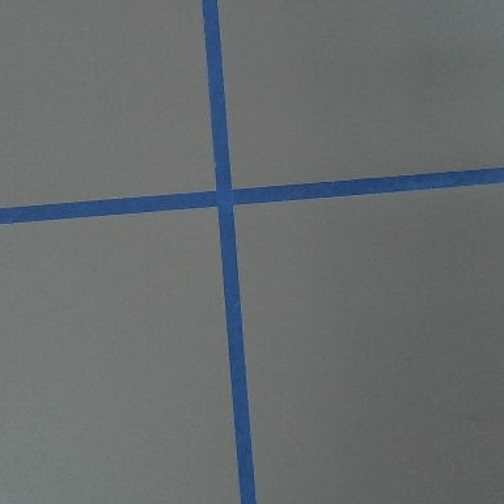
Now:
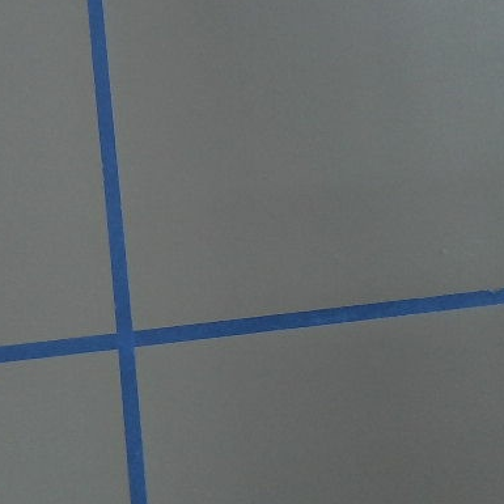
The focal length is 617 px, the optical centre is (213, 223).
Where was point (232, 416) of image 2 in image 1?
[325, 274]
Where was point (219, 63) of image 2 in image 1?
out of view
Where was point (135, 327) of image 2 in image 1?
[234, 186]
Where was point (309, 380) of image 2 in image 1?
[402, 242]
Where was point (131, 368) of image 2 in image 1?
[229, 225]
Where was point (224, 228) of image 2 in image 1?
[324, 91]
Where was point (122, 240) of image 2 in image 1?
[222, 100]
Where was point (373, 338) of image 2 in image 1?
[467, 204]
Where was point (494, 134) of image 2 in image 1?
out of view
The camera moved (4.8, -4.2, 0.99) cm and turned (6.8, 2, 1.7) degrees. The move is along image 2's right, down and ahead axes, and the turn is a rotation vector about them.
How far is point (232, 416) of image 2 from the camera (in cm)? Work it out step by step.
In image 1: (325, 274)
Lens distortion: small
Corrected for the turn = (325, 274) rotated by (-6.8, -2, -1.7) degrees = (307, 345)
Disparity in x = 307 - 232 = 75 px
Pixels from centre = 307 - 213 = 94 px
Depth = (focal length · move right - pixels from centre · move ahead) / disparity = (617 · 4.8 - 94 · 0.99) / 75 = (2961.6 - 93.06) / 75 = 2868.54 / 75 = 38.2 cm
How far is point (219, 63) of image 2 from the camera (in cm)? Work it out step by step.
In image 1: out of view, so can't triangulate
Estimated depth ≈ 40.6 cm
